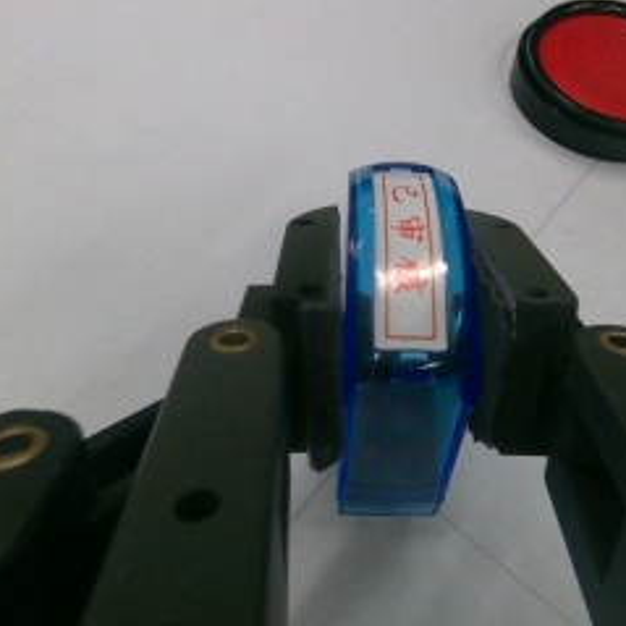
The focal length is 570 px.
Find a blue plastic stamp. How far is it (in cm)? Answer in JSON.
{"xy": [409, 307], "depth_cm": 9.6}
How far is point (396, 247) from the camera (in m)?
0.101
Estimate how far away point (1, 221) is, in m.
0.167
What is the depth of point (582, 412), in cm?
7.6
